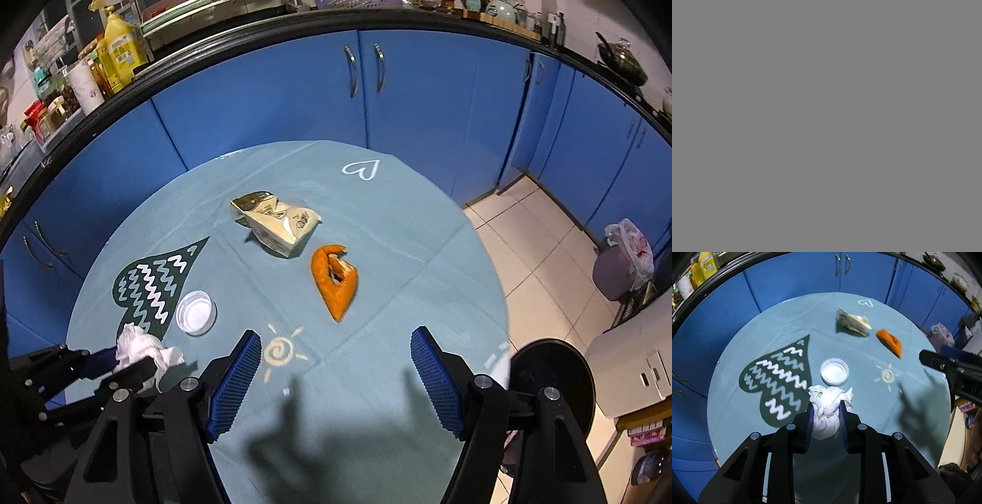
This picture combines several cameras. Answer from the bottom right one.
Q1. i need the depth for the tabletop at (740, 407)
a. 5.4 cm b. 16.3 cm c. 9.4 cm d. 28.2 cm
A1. b

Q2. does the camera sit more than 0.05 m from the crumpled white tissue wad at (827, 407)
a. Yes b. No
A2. a

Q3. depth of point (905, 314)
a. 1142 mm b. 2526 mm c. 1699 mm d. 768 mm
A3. a

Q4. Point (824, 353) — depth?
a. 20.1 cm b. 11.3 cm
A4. a

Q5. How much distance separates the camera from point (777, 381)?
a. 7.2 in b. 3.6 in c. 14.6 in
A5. a

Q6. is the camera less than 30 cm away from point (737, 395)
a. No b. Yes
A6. b

